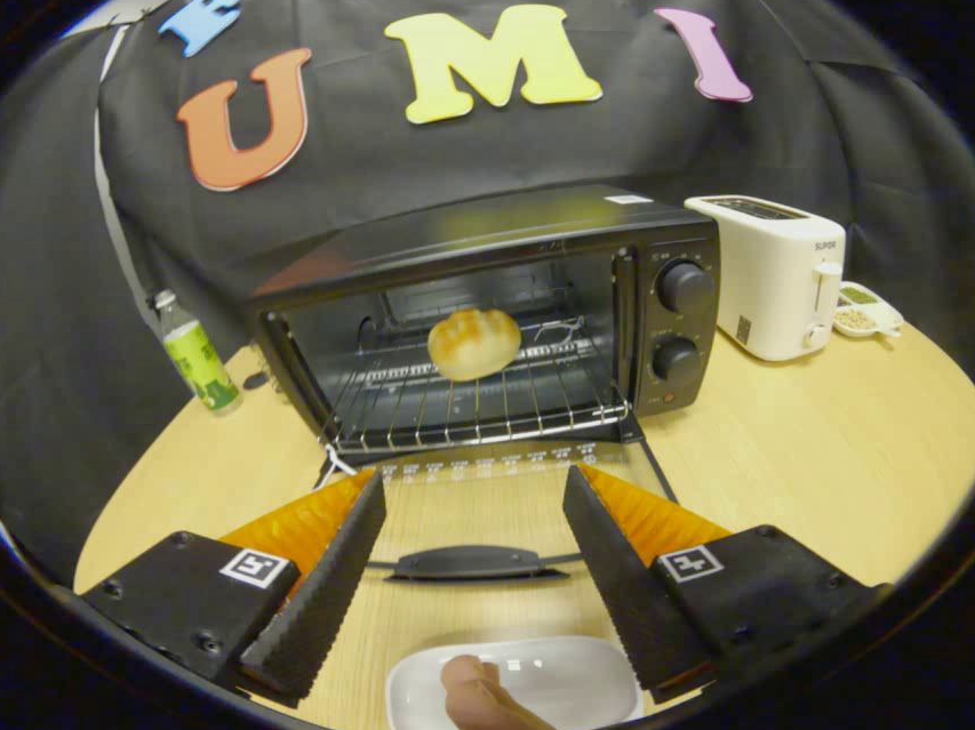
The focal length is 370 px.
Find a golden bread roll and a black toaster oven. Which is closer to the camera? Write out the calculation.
Golden bread roll: pixel (477, 336), depth ≈ 26.8 cm
Black toaster oven: pixel (618, 250), depth ≈ 20.6 cm
Compare the depths: 20.6 < 26.8
Closer to the camera: black toaster oven
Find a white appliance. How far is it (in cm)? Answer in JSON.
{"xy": [781, 245], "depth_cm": 23.7}
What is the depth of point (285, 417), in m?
0.403
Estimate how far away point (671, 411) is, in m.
0.303
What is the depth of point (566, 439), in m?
0.298
